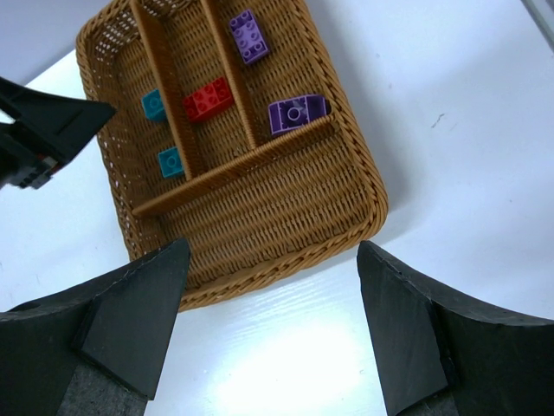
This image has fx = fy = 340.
Question: Would cropping away the right half of the photo leave the teal-blue lego at [170, 160] in it?
Answer: Yes.

Question: After rotating the image 180 degrees, would the purple brick at [247, 34] be shown lower than the teal-blue lego at [170, 160]?
Answer: Yes.

